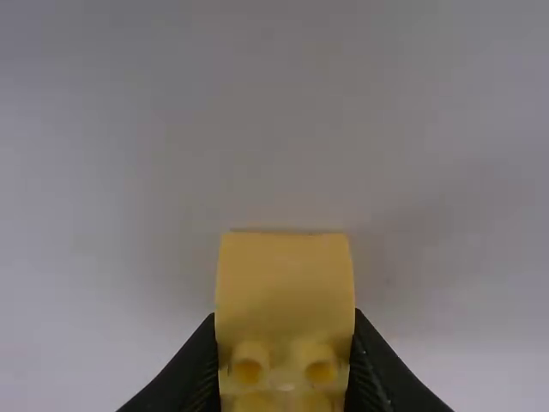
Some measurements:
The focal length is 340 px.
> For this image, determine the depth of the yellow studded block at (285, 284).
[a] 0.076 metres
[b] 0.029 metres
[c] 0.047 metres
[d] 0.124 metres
[a] 0.076 metres
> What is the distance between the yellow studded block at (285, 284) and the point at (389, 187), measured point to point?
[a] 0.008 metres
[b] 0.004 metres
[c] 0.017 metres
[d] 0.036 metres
[d] 0.036 metres
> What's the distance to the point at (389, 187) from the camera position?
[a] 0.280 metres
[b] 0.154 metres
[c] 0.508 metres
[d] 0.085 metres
[d] 0.085 metres
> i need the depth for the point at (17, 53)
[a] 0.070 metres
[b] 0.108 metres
[a] 0.070 metres
